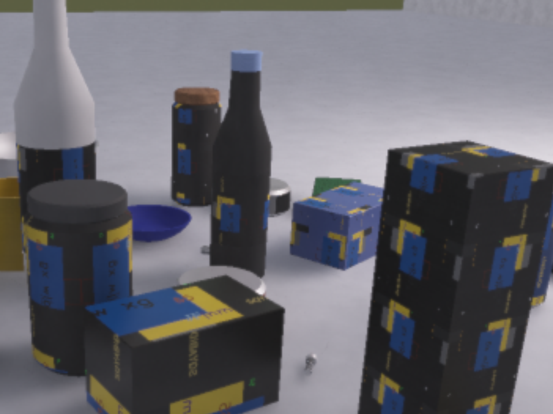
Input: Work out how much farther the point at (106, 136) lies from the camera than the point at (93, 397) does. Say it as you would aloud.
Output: Ninety centimetres.
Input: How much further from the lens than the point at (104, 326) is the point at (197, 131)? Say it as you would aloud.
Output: Fifty centimetres.
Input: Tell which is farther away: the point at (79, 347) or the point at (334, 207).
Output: The point at (334, 207).
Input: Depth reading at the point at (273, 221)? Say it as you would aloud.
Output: One hundred one centimetres.
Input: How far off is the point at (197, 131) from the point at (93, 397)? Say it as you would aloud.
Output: Fifty-two centimetres.
